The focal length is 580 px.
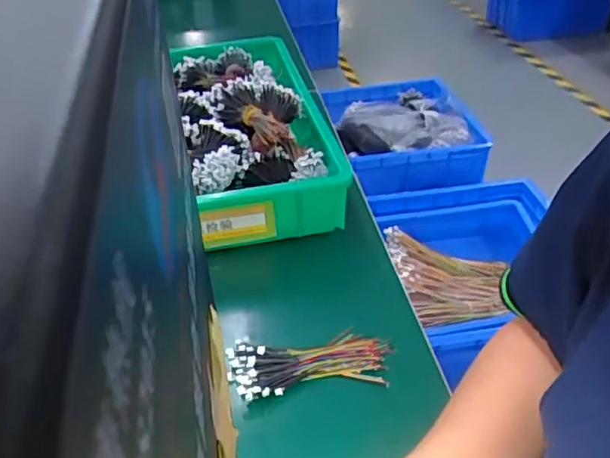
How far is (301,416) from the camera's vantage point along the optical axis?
1.469 feet

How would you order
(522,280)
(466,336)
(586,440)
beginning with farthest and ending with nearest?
(466,336), (522,280), (586,440)

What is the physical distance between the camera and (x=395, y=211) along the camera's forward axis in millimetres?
1172

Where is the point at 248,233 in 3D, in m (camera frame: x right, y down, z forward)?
(-0.058, 0.004, 0.591)

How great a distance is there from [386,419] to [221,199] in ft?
0.789

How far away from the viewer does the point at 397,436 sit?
448 mm

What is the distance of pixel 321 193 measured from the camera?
56.4cm

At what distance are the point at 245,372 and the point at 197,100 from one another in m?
0.379

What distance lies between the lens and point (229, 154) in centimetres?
59.5

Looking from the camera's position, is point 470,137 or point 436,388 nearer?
point 436,388

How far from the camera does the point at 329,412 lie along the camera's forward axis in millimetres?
451

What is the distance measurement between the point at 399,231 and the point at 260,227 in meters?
0.592

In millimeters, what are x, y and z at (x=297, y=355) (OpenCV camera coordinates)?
(-6, 103, 473)

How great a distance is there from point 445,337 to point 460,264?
0.865 ft

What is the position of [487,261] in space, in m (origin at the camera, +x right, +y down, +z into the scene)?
(0.351, 0.062, 1.138)

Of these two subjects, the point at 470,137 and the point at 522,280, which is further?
the point at 470,137

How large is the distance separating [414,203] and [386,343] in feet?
2.399

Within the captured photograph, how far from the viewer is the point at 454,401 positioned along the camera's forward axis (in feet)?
1.268

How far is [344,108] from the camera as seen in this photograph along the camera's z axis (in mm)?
1607

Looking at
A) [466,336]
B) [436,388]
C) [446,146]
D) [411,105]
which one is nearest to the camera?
[436,388]

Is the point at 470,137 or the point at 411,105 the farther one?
the point at 411,105

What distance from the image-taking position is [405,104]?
1547mm

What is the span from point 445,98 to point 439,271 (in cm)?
57.7
